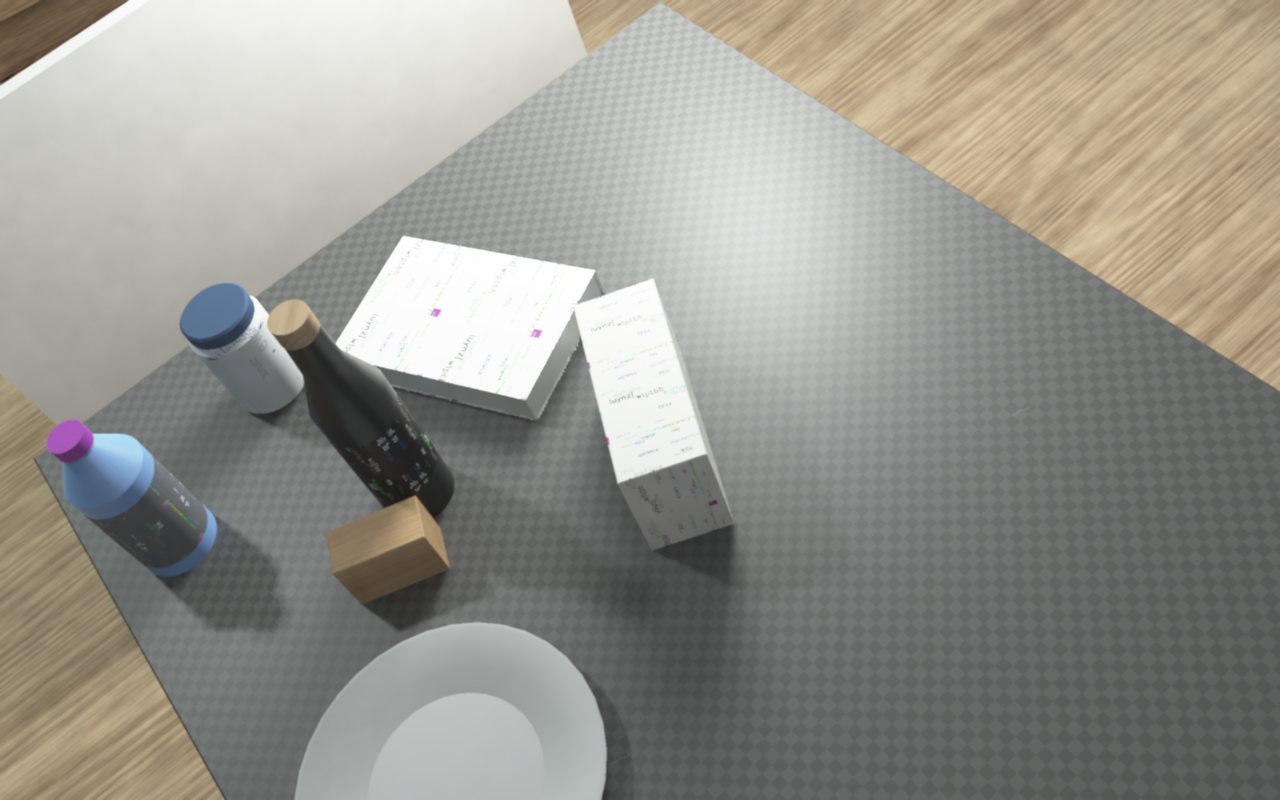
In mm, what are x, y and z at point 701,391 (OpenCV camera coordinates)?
(49, -7, 1043)

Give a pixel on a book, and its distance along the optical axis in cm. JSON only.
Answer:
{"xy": [471, 325], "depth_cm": 110.3}

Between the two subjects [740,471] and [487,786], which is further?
[740,471]

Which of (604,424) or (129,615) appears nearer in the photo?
(604,424)

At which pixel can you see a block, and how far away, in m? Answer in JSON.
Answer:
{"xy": [387, 550], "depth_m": 0.967}

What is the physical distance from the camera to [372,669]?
0.953 m

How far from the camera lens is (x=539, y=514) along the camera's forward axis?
1.015 m

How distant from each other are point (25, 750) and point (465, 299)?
1.138 m

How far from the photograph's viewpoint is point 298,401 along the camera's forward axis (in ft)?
3.761

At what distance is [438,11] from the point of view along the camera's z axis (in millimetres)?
1476

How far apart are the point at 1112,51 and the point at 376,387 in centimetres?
154.1

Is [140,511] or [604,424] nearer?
[604,424]

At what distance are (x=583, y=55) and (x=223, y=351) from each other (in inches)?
29.18

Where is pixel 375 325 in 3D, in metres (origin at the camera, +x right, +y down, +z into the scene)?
(-0.228, -0.064, 1.131)

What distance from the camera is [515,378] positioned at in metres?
1.058

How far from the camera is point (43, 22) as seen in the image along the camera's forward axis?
2266 millimetres

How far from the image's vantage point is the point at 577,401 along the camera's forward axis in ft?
3.506

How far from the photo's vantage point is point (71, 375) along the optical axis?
1.455 meters

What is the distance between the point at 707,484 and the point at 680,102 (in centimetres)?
46.9
